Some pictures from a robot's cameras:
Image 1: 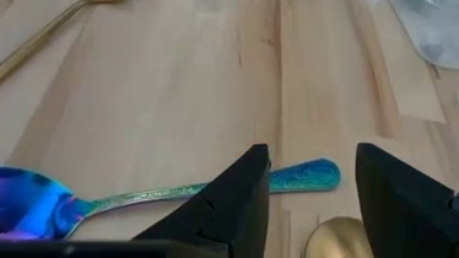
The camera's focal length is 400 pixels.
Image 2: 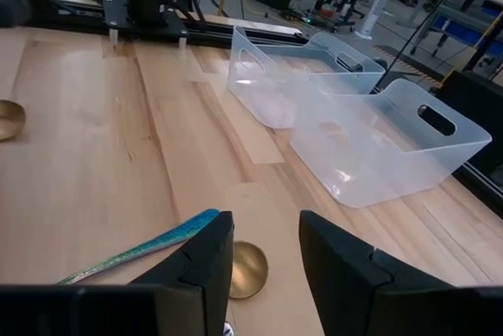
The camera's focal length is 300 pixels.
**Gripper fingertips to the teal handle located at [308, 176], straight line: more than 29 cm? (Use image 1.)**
no

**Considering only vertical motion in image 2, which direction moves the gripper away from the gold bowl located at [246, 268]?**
up

